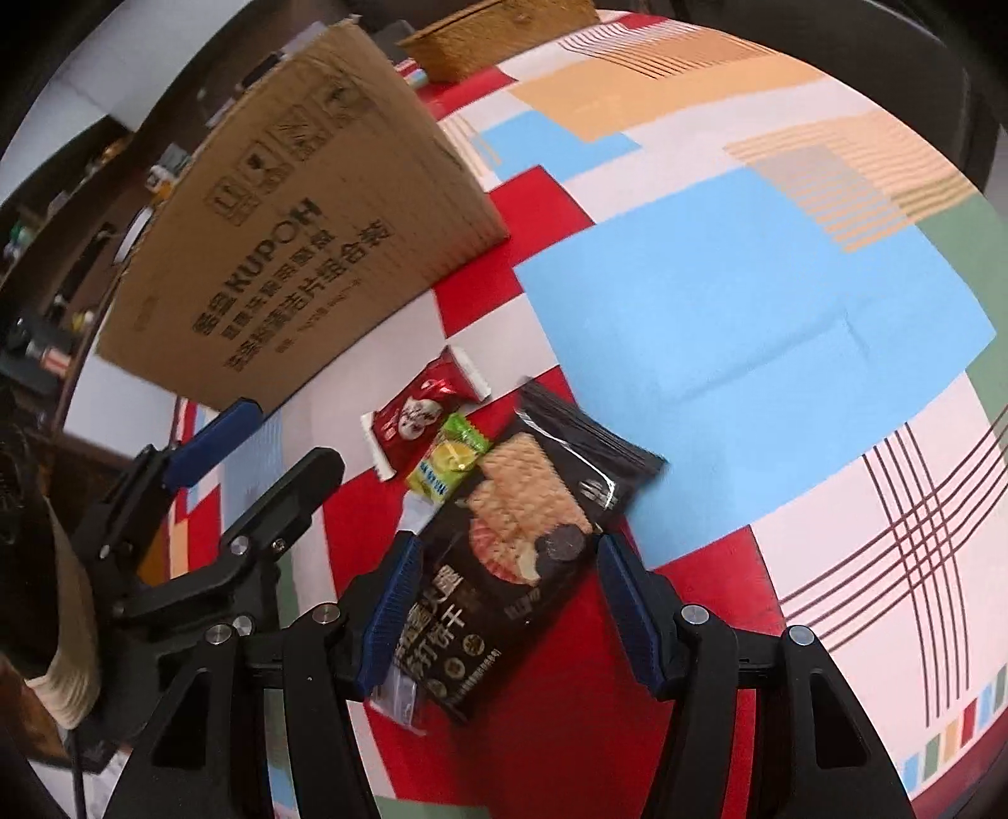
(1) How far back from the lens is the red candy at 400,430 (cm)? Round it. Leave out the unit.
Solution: 17
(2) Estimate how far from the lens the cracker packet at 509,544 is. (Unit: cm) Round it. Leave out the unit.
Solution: 12
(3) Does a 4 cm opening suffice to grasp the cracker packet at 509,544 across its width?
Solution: Nope
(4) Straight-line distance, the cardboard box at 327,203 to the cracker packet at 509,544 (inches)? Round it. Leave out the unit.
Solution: 6
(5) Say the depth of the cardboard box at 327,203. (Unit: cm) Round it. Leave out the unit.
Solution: 14
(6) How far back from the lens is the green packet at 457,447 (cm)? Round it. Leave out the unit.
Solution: 16
